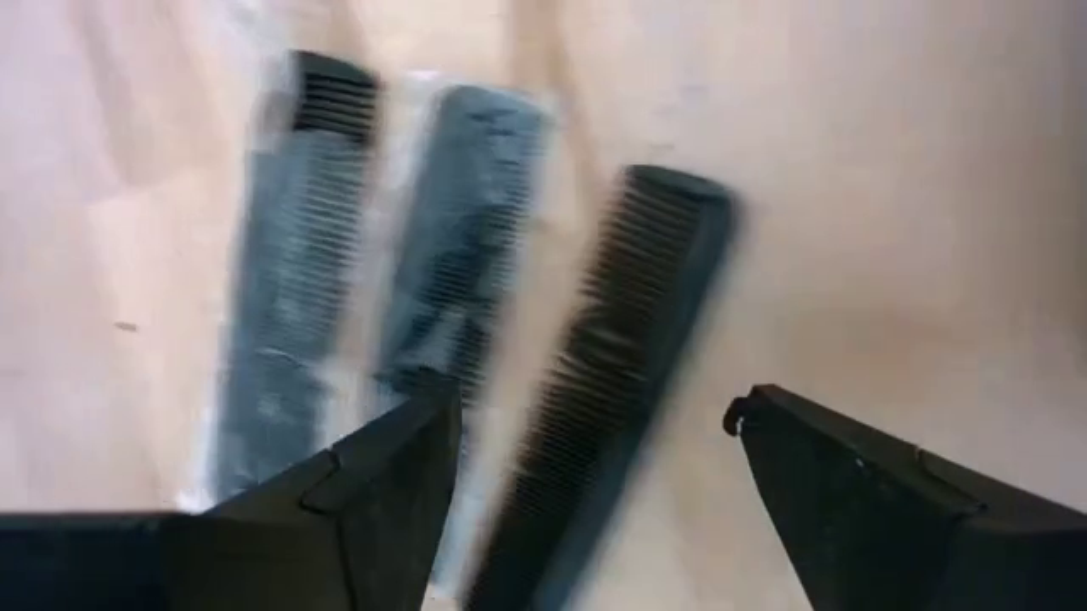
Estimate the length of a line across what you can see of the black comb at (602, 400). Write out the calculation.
Physical size ≈ 3.1 cm
Opposite edges: (549, 378), (651, 421)
Apparent size = √((651 - 549)² + (421 - 378)²) = 111 px
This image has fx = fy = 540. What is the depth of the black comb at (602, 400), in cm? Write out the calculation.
Depth = focal length · physical size / apparent size = 540 · 3.1 / 111 = 15.1 cm
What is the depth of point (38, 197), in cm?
20.5
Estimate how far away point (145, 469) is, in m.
0.212
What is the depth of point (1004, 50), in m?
0.117
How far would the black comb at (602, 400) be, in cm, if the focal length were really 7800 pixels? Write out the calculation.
Depth = focal length · physical size / apparent size = 7800 · 3.1 / 111 = 217.8 cm
